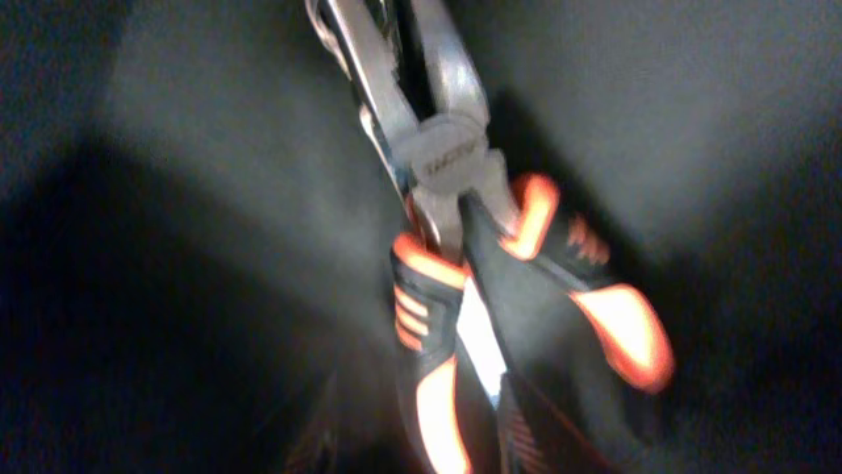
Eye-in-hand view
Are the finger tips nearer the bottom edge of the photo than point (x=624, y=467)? no
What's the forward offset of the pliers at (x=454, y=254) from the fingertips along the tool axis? about 1.4 cm
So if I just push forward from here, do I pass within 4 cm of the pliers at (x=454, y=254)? yes
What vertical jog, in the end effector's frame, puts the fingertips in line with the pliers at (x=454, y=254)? 2.7 cm up
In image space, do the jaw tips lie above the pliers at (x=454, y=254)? no
